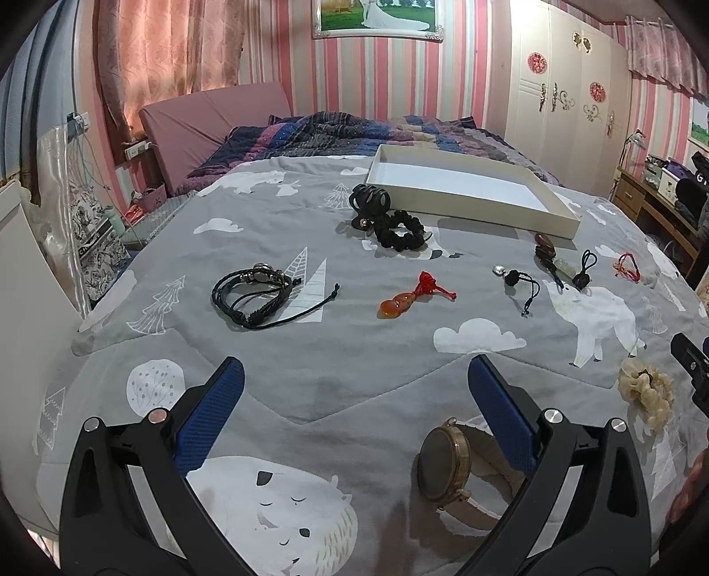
I need to know: is the bed @ (355, 381) over 290 mm from the camera? (yes/no) -> No.
Tell me how far into the scene the black scrunchie @ (401, 233) sits, measured from the camera. No need to be exact. -> Around 312 mm.
Measured from the camera, is the orange pendant @ (403, 302) farther than the spot at (182, 218)? (yes/no) -> No.
Which one is closer to the lens, the gold watch @ (446, 461) or the spot at (262, 101), in this image? -> The gold watch @ (446, 461).
Guess how far the spot at (571, 359) is from the lens. No need to be exact. -> Around 174 mm.
The spot at (459, 185) is how far from the camera? No need to be exact. -> Around 437 mm.
Give me the range from the camera to the spot at (269, 301). No need to be exact. -> Around 215 mm.
What's the depth to the spot at (346, 106)? No need to be exact. -> Around 2554 mm.
